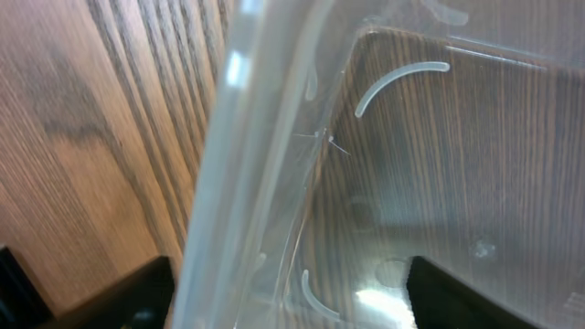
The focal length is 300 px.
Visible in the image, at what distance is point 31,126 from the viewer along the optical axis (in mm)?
162

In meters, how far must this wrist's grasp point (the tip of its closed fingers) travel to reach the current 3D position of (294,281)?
0.082

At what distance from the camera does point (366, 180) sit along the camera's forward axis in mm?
139

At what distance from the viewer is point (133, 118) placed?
14.8 cm

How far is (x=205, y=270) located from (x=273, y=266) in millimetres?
44

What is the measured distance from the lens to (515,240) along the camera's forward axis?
0.136 m

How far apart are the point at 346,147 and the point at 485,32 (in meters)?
0.067

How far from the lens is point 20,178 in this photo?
0.586 ft

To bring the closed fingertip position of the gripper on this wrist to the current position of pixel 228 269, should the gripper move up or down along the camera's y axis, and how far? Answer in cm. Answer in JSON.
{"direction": "down", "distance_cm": 2.8}

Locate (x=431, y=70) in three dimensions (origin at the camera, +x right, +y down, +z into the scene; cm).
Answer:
(5.5, -3.7, 11.6)

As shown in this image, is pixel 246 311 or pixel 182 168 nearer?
pixel 182 168

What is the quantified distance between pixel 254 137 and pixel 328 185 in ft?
0.138

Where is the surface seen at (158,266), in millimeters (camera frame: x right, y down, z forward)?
(-39, 29, 85)

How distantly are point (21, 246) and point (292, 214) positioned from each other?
197mm

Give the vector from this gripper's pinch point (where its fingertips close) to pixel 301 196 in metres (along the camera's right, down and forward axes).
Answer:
(0.005, -0.019, 0.053)

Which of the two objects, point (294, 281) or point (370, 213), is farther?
point (294, 281)

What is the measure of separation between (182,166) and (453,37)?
0.442 ft

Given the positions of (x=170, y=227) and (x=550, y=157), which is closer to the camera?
(x=550, y=157)

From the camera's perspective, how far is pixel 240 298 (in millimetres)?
183

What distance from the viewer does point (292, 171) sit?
14.4 cm

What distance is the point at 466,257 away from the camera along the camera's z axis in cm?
14.4

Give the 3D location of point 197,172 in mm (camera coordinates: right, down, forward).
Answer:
(-49, 4, 153)

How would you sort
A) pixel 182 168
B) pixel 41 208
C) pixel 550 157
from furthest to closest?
pixel 41 208
pixel 182 168
pixel 550 157

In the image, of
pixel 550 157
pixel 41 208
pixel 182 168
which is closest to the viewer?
pixel 550 157

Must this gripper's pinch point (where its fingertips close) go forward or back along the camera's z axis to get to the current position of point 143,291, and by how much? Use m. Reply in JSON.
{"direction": "back", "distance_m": 0.019}

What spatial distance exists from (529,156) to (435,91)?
0.048 m

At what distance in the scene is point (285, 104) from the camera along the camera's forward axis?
13.2 cm
